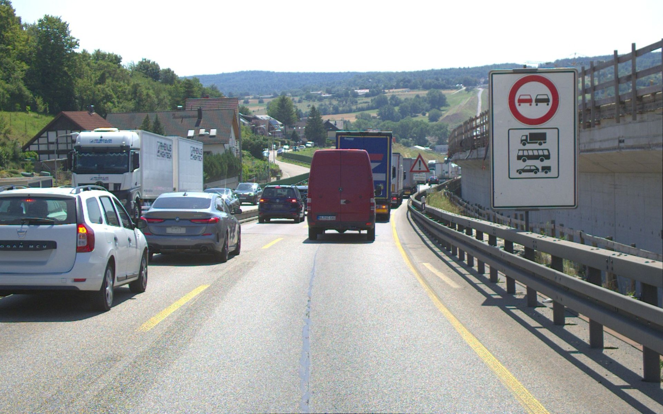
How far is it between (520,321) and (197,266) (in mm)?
10117

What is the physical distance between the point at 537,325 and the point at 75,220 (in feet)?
17.7

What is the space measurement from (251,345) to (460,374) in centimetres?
254

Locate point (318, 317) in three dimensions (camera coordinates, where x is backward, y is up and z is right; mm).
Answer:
(-14153, -1370, -132)

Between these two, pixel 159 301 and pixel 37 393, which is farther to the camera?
pixel 159 301

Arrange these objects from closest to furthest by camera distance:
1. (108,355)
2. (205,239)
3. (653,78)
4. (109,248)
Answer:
(108,355), (109,248), (205,239), (653,78)

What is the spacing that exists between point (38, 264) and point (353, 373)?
492 cm

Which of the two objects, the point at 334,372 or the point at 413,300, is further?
the point at 413,300

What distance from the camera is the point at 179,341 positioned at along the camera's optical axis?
12048 mm

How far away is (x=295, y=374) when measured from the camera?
988 cm

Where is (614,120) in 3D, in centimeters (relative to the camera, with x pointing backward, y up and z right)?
(-2978, 207, 718)

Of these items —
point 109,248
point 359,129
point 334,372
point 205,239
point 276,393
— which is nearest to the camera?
point 276,393

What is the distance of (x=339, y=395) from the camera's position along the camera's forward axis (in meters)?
8.92

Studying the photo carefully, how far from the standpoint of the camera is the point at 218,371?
1017 centimetres

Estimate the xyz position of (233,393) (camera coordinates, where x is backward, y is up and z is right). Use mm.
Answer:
(-9081, -1451, -733)

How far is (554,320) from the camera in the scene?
46.3 ft

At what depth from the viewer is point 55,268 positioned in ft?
43.7

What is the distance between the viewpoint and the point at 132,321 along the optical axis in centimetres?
1378

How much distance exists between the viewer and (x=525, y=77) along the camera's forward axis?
1684 centimetres

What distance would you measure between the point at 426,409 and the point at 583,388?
5.25ft

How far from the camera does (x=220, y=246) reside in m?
23.1

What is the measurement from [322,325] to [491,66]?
5450 millimetres

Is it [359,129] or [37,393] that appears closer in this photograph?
[37,393]
